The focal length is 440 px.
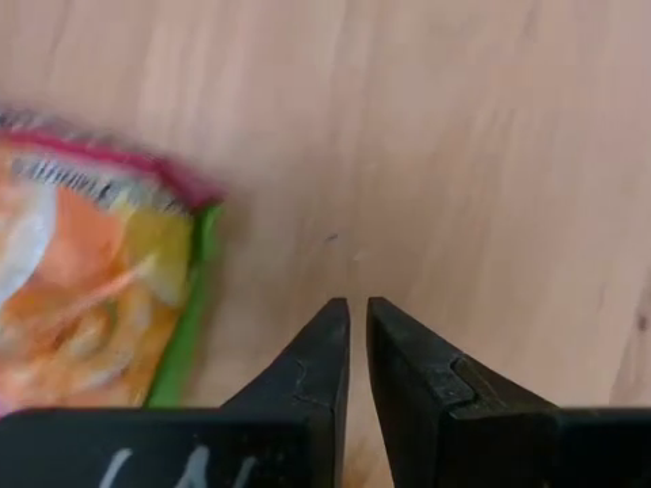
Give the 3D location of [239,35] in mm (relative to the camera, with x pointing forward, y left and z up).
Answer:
(105, 21, 50)

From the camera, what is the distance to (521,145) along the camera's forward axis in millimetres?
111

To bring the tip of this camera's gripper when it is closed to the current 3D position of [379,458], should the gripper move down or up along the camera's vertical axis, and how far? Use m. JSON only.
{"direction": "down", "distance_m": 0.038}

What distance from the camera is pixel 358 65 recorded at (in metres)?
0.107

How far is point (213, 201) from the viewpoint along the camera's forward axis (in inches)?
3.90

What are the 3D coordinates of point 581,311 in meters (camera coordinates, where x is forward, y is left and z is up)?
(0.116, -0.067, -0.018)

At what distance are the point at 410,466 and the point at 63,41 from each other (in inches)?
4.71

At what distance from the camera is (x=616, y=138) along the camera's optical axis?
11.1 cm

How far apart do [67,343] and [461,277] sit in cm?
9.0

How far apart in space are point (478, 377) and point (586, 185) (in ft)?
0.238

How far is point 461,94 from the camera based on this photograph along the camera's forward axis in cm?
10.9

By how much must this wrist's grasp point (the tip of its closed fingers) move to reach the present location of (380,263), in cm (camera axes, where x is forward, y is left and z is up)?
(0.3, -0.5, 1.5)

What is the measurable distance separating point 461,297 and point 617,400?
2.08 inches

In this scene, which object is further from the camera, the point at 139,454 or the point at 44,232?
the point at 44,232

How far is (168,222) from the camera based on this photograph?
0.284 feet

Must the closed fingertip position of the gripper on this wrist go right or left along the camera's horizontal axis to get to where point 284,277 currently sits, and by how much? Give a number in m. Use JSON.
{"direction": "left", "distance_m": 0.019}

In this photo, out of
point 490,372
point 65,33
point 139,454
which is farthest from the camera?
point 65,33

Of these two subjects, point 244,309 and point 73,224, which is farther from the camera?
point 244,309

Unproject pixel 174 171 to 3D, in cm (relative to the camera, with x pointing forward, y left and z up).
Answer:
(9.7, 3.4, 1.6)

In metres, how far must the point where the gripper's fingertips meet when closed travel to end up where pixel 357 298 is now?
0.007

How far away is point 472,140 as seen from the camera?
0.110 m

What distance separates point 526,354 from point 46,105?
0.449 feet

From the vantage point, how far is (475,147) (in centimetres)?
11.0

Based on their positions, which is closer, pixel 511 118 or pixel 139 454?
pixel 139 454

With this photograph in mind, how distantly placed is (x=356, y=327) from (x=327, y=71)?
0.064m

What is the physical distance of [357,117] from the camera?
0.108 m

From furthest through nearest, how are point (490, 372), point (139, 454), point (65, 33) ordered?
point (65, 33) → point (490, 372) → point (139, 454)
